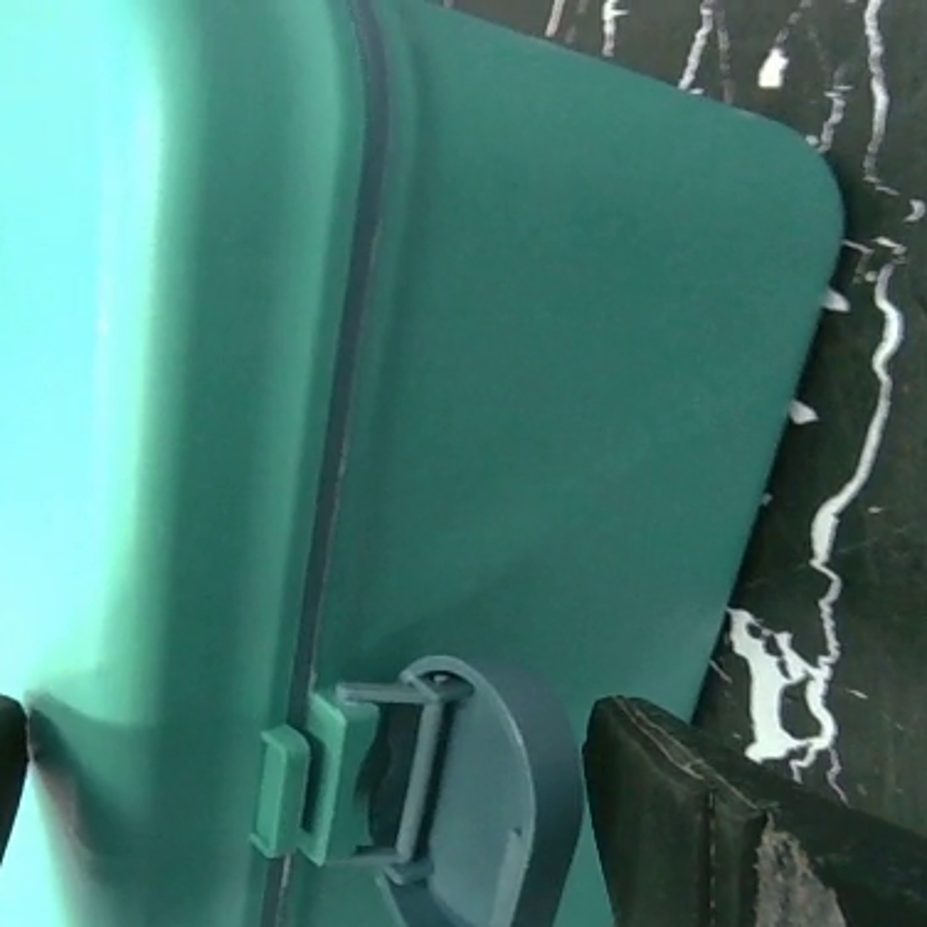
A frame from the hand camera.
In 3D, how far are the fingertips from the latch at (435, 777), in centimetres? Roughly is fine. Leave out the unit.
Answer:
2
